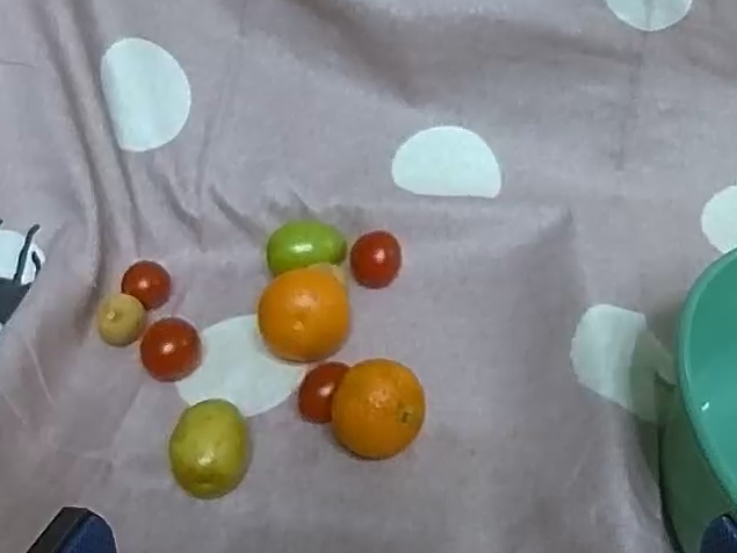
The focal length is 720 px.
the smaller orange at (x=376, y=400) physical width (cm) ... 4
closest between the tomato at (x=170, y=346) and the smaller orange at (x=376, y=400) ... smaller orange
